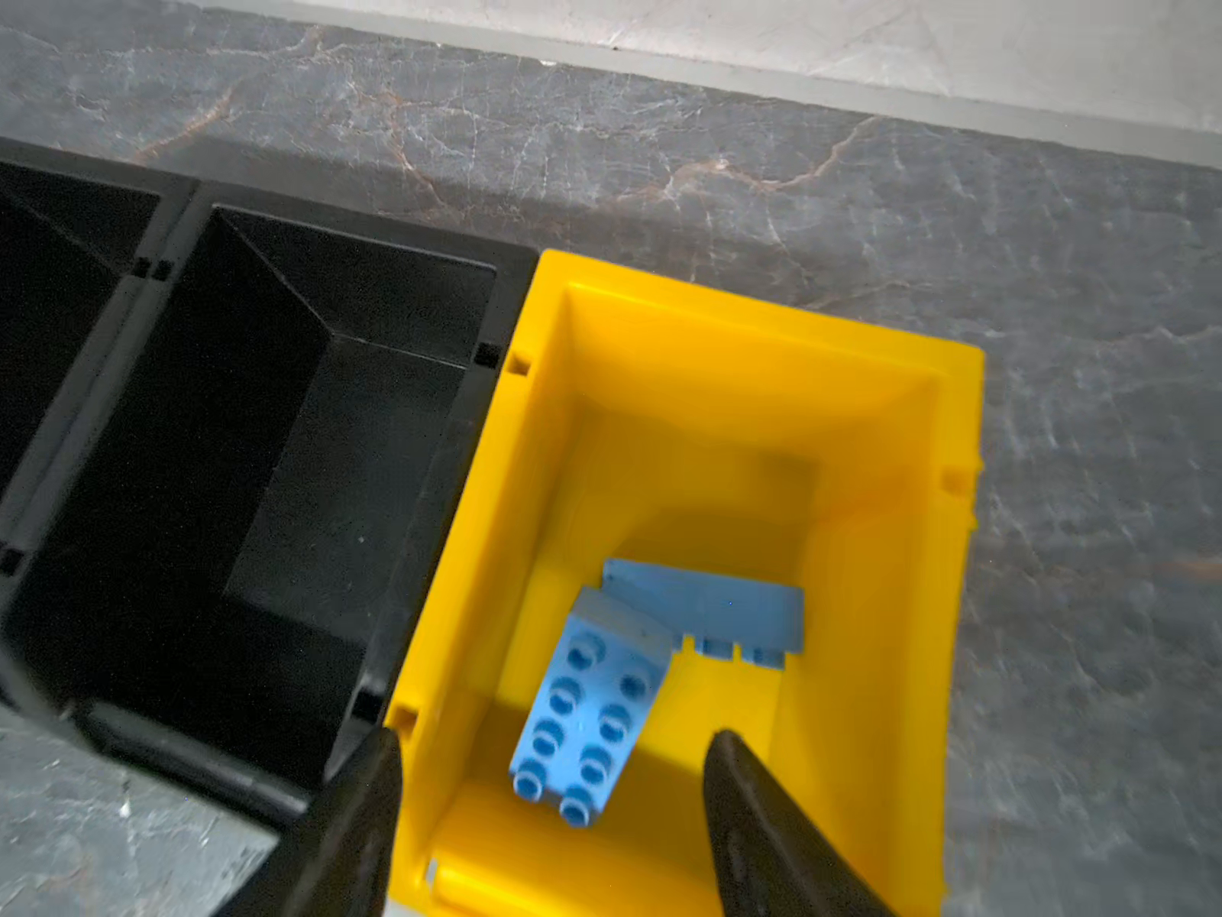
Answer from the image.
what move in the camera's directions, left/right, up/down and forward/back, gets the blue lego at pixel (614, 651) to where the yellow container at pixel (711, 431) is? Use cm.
4.4 right, then 6.1 up, then 5.5 forward

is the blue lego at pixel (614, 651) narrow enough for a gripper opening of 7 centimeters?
Yes.

